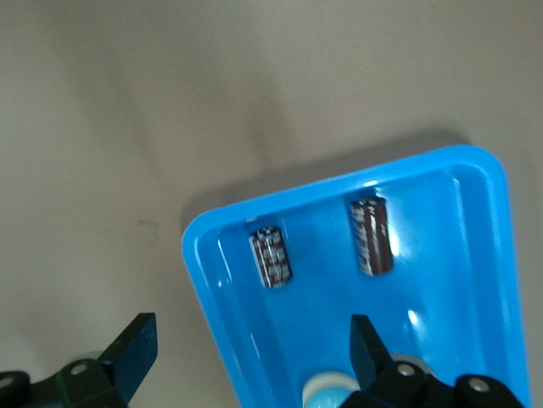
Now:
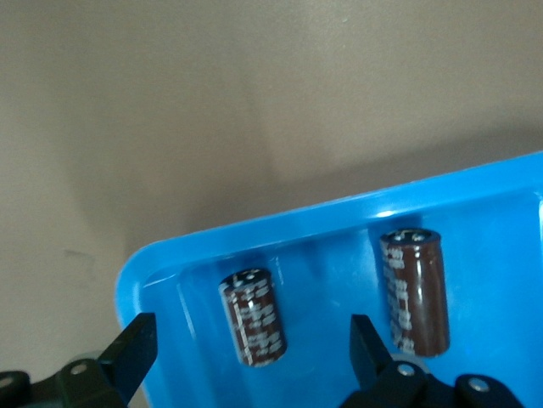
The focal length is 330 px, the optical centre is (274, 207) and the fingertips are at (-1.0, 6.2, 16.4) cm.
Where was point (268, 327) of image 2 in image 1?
[280, 262]
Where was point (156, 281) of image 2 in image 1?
[207, 237]
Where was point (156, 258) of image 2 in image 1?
[207, 222]
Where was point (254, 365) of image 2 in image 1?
[273, 286]
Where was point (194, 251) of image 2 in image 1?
[233, 215]
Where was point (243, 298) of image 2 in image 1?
[265, 244]
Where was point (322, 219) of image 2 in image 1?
[313, 193]
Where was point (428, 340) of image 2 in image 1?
[380, 264]
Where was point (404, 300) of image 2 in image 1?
[365, 241]
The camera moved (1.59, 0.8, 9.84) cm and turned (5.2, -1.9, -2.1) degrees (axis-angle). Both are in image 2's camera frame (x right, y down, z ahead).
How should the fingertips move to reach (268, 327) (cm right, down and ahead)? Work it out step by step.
Same point in image 1: (280, 262)
Lens distortion: small
Without the rotation = (280, 262) rotated by (-5.2, 1.9, 2.1) degrees = (289, 294)
Disparity in y = 294 - 327 = -33 px
Pixels from centre = 294 - 207 = 87 px
Depth = (focal length · move down - pixels from centre · move ahead) / disparity = (330 · 0.8 - 87 · 9.84) / (-33) = (264 - 856.08) / (-33) = -592.08 / (-33) = 17.9 cm
Right of the camera = (x - centre x) · depth / focal length = (268 - 274) · 17.9 / 330 = -0.3 cm
Down from the camera = (y - centre y) · depth / focal length = (327 - 207) · 17.9 / 330 = 6.5 cm
From the fingertips = (right, down, depth) - fingertips = (-0.3, 6.5, 17.9) - (-1.0, 6.2, 16.4) = (0.7, 0.3, 1.5) cm
Is that point where the fingertips would close? maybe
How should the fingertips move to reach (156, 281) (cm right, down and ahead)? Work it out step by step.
Same point in image 1: (207, 237)
Lens distortion: small
Without the rotation = (207, 237) rotated by (-5.2, 1.9, 2.1) degrees = (216, 265)
Disparity in x = 216 - 156 = 60 px
Pixels from centre = 216 - 274 = -58 px
Depth = (focal length · move right - pixels from centre · move ahead) / disparity = (330 · 1.59 - (-58) · 9.84) / 60 = (524.7 - (-570.72)) / 60 = 1095.42 / 60 = 18.3 cm
Right of the camera = (x - centre x) · depth / focal length = (156 - 274) · 18.3 / 330 = -6.5 cm
Down from the camera = (y - centre y) · depth / focal length = (281 - 207) · 18.3 / 330 = 4.1 cm
From the fingertips = (right, down, depth) - fingertips = (-6.5, 4.1, 18.3) - (-1.0, 6.2, 16.4) = (-5.5, -2.1, 1.9) cm
Is that point where the fingertips would close? no
